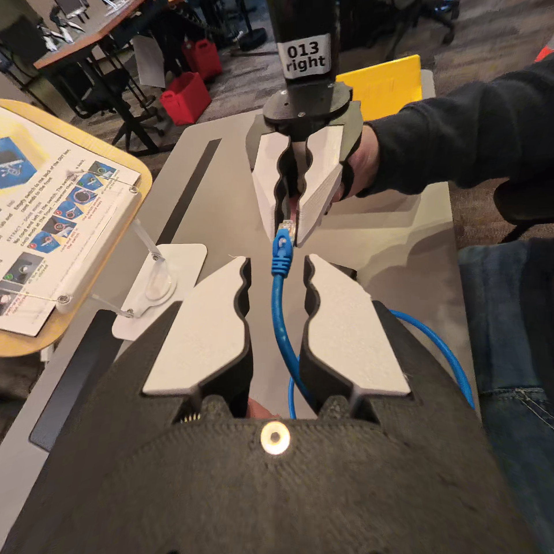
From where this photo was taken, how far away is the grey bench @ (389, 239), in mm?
~391 millimetres.
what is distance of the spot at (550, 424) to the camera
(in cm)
~24.1 centimetres.
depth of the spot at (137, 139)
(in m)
~2.675 metres.
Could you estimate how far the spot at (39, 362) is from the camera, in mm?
~1478 millimetres.
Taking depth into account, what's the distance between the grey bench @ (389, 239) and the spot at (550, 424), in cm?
~27.8 centimetres.
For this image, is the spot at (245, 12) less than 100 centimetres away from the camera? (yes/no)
No.
